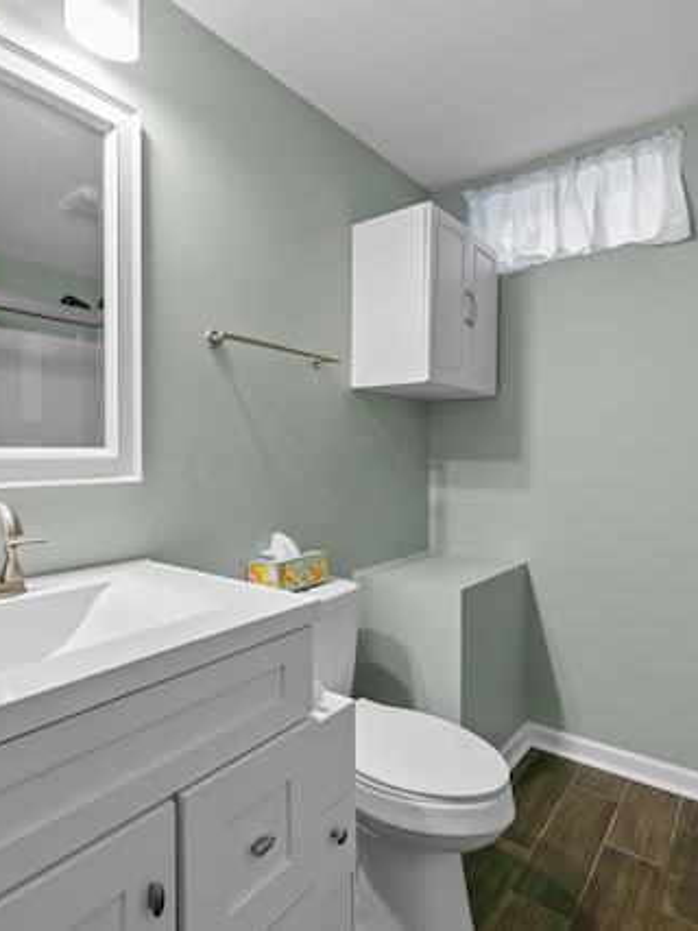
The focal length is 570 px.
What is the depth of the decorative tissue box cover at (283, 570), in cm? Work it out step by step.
Opposite edges: (248, 579), (328, 568)
Physical span ≈ 22.9 cm
Span in pixels = √((328 - 248)² + (579 - 568)²) = 81 px
Distance = focal length × physical span / span in pixels = 570 × 22.9 / 81 = 161.1 cm
